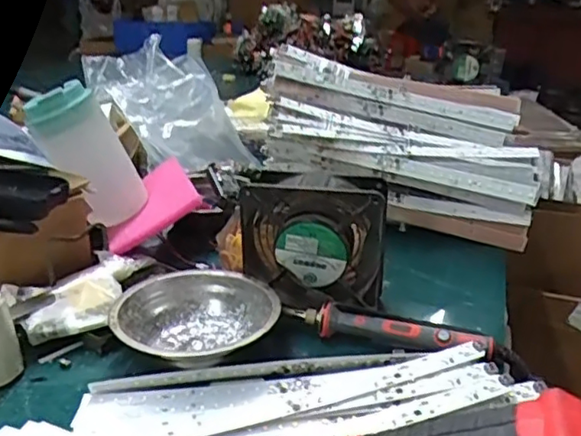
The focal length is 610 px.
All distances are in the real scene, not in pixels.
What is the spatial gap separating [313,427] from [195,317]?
0.550ft

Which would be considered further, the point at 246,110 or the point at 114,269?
the point at 246,110

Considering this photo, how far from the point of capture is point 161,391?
0.44 metres

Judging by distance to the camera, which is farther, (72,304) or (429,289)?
(429,289)

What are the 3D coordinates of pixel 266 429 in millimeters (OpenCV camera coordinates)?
(-16, 139, 400)

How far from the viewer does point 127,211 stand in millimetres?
643

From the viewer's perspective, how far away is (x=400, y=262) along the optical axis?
60.8 cm

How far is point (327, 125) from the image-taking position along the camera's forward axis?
67.7cm

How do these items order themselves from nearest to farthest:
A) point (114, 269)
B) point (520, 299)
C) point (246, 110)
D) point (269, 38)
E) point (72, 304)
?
1. point (72, 304)
2. point (114, 269)
3. point (520, 299)
4. point (246, 110)
5. point (269, 38)

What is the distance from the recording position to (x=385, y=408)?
41.2 centimetres

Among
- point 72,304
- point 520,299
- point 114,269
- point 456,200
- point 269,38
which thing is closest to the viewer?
point 72,304

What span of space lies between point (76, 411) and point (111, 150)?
29.4 cm

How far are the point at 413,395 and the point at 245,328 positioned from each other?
0.16m

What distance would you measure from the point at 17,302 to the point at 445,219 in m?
0.44

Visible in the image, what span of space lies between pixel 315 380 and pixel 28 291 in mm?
255

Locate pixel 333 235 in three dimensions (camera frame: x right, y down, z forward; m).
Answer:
(0.036, 0.015, 0.504)

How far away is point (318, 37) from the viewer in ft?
5.62

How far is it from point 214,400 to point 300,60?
0.44 meters

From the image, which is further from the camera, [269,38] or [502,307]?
[269,38]

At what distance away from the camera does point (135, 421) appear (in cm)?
40.7

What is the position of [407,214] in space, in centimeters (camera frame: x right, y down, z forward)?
(13.3, -0.4, 69.0)

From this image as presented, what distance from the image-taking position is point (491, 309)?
0.59 metres

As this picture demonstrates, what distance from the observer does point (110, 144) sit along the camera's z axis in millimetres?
630
